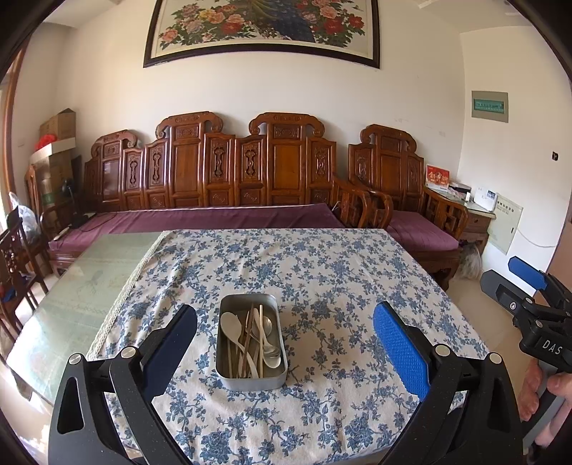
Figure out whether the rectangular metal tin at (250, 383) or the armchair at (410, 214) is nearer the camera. the rectangular metal tin
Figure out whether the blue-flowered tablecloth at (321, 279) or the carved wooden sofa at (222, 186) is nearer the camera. the blue-flowered tablecloth
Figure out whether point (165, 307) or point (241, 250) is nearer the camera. point (165, 307)
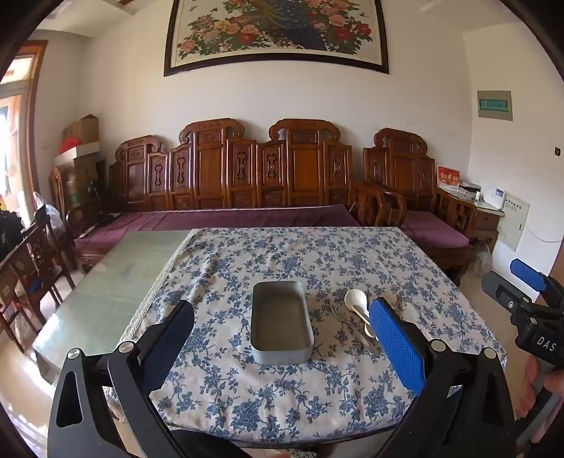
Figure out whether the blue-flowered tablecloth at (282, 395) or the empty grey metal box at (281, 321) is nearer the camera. the blue-flowered tablecloth
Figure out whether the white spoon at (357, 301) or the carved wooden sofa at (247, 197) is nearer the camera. the white spoon
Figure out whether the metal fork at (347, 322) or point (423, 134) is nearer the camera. the metal fork at (347, 322)
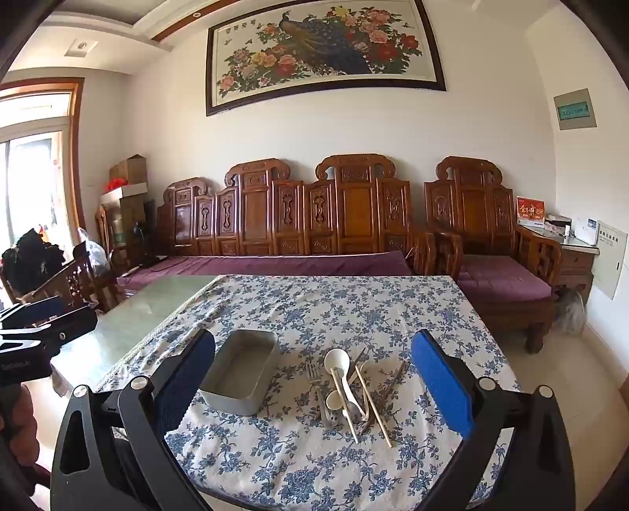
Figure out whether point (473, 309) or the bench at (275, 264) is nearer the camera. point (473, 309)
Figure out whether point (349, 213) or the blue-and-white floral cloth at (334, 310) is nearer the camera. the blue-and-white floral cloth at (334, 310)
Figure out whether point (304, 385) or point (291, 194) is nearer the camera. point (304, 385)
